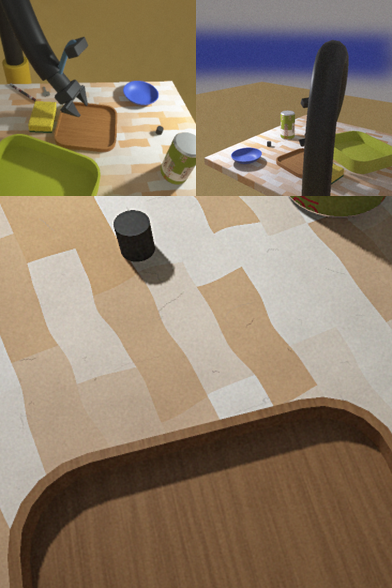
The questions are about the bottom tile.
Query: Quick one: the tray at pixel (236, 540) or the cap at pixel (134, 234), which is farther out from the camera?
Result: The cap is more distant.
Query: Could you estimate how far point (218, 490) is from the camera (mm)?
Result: The depth is 241 mm.
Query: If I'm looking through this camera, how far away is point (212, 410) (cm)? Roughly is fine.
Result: Depth: 26 cm.
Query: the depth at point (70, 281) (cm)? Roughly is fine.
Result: The camera is 31 cm from point (70, 281).
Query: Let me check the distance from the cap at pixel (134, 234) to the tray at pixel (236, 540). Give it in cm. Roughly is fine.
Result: Best guess: 16 cm.
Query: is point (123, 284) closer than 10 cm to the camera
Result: no
